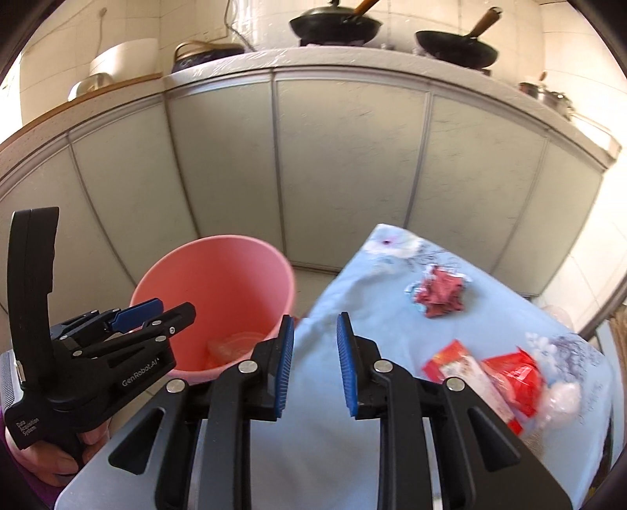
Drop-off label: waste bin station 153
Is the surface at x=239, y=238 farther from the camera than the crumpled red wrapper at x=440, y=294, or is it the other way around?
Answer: surface at x=239, y=238
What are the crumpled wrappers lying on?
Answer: A light blue floral cloth
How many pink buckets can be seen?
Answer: One
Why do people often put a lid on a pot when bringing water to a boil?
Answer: A lid traps heat and steam, so the water boils sooner.
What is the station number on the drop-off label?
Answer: 153
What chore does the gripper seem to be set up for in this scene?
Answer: Clearing up trash
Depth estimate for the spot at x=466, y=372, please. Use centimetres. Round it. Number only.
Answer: 18
